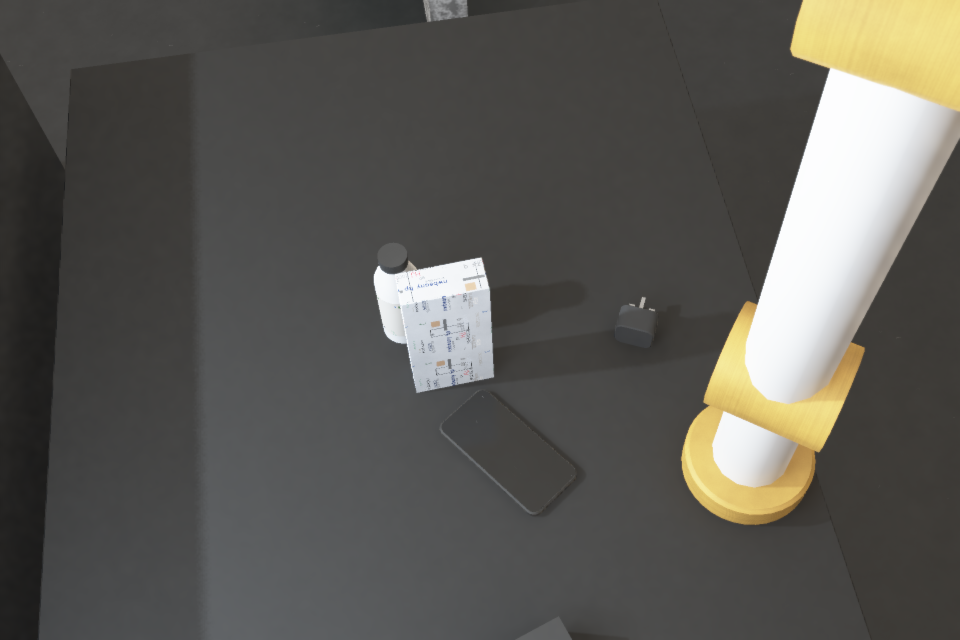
Estimate, in the real 3D scene, the distance from the box at (447, 323) to the plug at (636, 325). Roughly is fine. Answer: Close to 222 mm.
Estimate, in the real 3D scene, the distance from the phone at (508, 452) to pixel (833, 174). Roughly is fine. Answer: Close to 589 mm.
Estimate, in the real 3D scene, the distance from pixel (413, 322) to pixel (161, 459). Roughly is fine. Answer: Close to 316 mm.
Estimate, in the real 3D scene, the distance from pixel (787, 299) to pixel (483, 294). Roughly is fine. Answer: Close to 351 mm.
Estimate, in the real 3D scene, the distance from pixel (756, 261) to pixel (141, 417). Roughly is fine. Answer: Close to 1374 mm.
